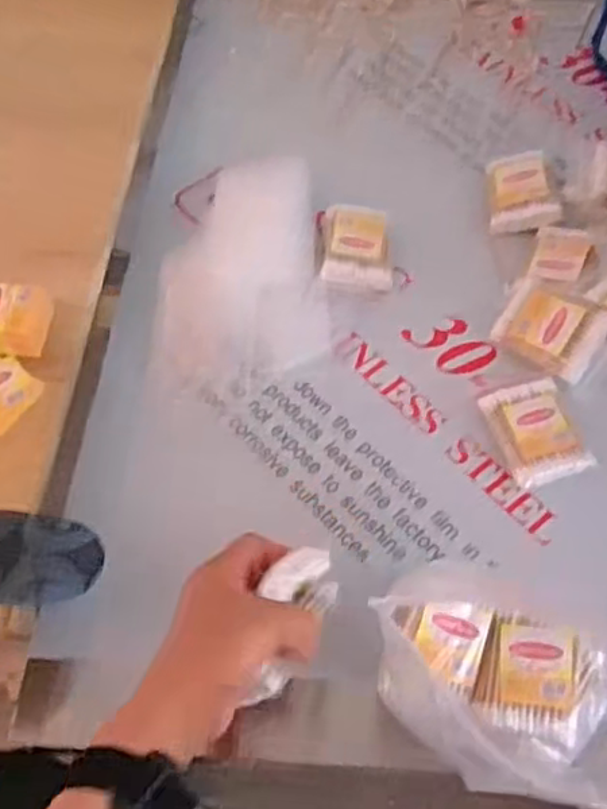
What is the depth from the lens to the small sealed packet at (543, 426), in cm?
58.6
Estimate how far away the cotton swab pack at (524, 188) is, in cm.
68.8
